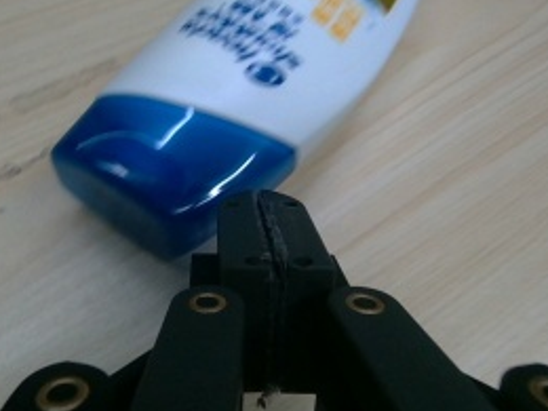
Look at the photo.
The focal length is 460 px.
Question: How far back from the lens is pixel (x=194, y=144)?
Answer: 11.0 cm

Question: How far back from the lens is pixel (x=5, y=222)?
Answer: 12.4 cm

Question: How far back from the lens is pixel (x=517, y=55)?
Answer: 18.6 cm

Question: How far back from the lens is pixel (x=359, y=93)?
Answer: 13.9 cm

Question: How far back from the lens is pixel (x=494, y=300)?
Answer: 13.6 cm

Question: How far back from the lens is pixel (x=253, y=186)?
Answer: 10.1 cm

